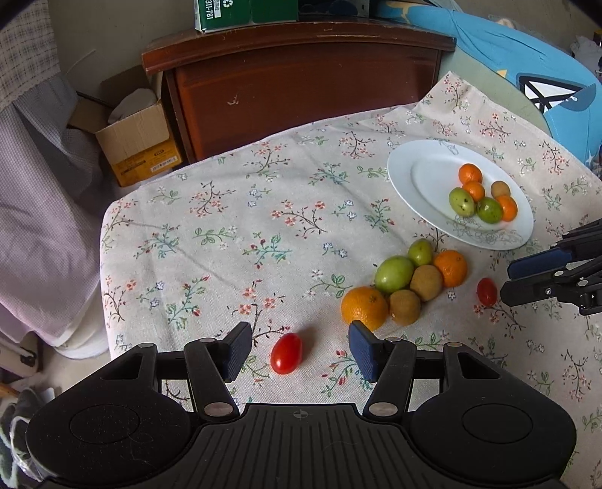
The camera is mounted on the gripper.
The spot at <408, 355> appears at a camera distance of 8.7 cm.
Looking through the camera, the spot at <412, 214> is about 28.1 cm away.
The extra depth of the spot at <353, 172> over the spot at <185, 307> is 10.6 cm.
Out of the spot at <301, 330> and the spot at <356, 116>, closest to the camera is the spot at <301, 330>.
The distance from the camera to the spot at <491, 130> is 35.4 cm.
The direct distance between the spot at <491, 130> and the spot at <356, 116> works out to 23.4 cm.
